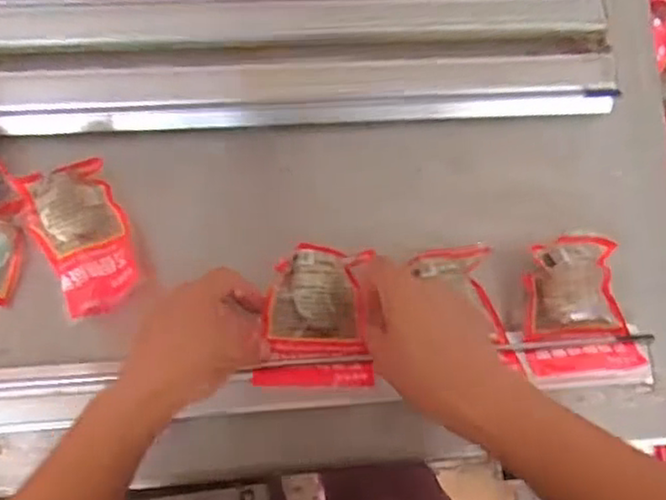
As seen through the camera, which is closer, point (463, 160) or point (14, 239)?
point (14, 239)

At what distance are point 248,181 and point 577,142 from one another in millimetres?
296

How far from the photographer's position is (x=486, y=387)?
15.28 inches

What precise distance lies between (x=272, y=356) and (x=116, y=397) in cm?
14.5

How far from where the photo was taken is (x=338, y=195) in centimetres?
60.8

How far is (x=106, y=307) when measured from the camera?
497mm

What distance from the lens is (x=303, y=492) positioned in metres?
1.30

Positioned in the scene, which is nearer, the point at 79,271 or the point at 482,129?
the point at 79,271

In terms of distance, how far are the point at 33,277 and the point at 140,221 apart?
9.6 centimetres

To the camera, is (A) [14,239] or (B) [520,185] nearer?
(A) [14,239]

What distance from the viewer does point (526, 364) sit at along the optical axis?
1.688 feet

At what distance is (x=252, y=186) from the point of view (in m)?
0.60

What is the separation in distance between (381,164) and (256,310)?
0.601ft

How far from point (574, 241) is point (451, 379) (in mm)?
216

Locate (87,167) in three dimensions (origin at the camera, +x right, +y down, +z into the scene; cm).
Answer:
(-18.6, -6.3, 50.6)

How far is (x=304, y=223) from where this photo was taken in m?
0.61

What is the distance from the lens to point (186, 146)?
0.58 metres

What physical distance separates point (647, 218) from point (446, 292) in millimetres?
289

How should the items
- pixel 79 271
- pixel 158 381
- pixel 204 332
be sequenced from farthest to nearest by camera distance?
pixel 79 271 → pixel 204 332 → pixel 158 381

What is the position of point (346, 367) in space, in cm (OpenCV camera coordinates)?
(1.1, 9.0, 50.9)

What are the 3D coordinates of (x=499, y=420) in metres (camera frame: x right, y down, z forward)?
(0.094, 0.097, 0.378)

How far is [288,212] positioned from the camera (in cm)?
61.1

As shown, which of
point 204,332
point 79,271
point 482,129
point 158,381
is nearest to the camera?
point 158,381
